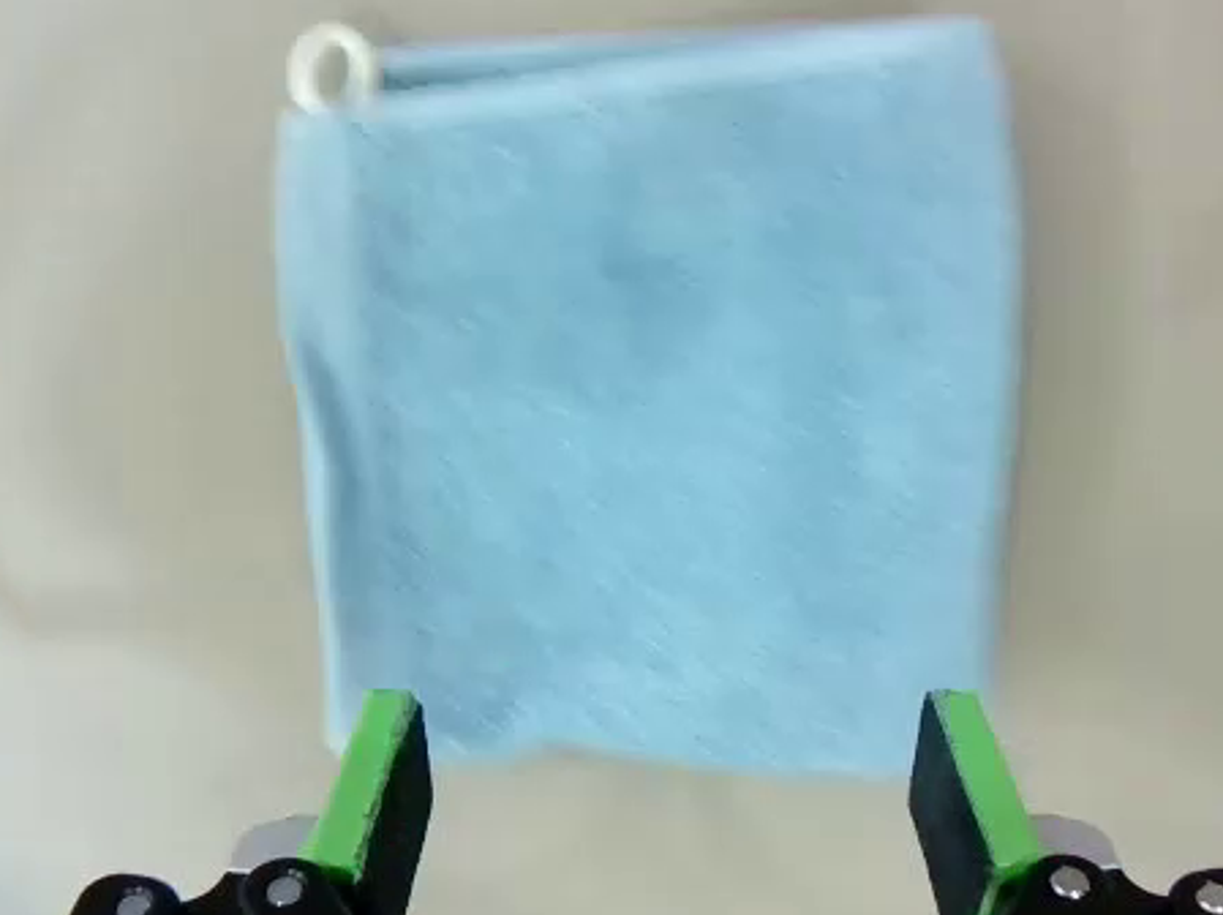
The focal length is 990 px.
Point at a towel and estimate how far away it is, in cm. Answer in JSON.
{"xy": [649, 311], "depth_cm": 23.4}
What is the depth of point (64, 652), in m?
0.342
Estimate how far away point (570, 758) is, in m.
0.289
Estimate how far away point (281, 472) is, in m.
0.286
